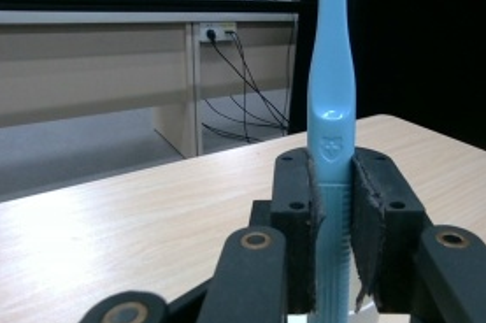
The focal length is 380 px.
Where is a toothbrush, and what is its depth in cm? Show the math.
Pixel: (330, 130)
Opposite edges: (309, 152), (353, 152)
Span in pixels = 353 - 309 = 44 px
Actual span ≈ 1.1 cm
Depth = focal length × actual span / span in pixels = 380 × 1.1 / 44 = 9.5 cm
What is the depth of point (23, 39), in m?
1.215
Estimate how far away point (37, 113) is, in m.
1.329
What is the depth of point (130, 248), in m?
0.346
